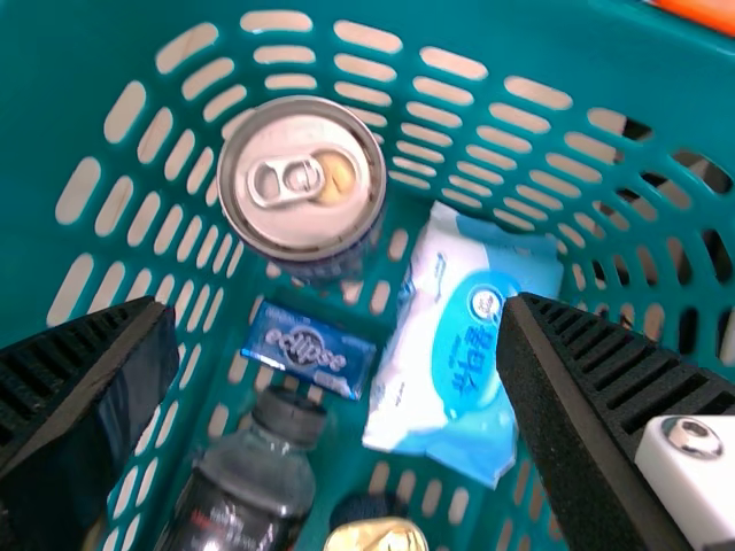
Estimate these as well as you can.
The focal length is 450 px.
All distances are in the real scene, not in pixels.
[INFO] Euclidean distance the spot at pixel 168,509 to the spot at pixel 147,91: 242 mm
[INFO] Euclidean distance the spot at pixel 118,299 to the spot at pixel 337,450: 165 mm
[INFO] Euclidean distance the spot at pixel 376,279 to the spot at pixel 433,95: 131 mm
